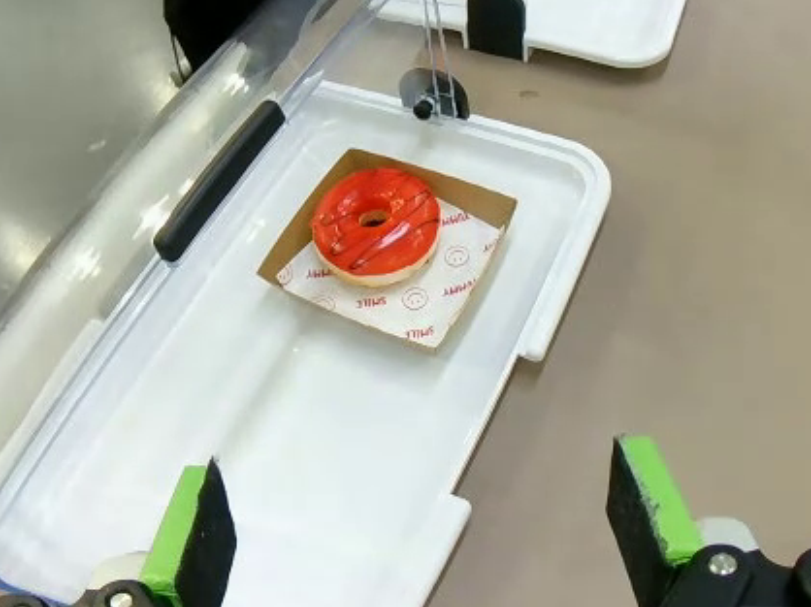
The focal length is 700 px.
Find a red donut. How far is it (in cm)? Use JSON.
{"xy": [377, 222], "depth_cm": 49.3}
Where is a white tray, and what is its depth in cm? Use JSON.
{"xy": [344, 431], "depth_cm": 43.9}
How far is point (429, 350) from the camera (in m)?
0.449
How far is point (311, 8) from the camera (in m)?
0.414
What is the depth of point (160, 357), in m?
0.488
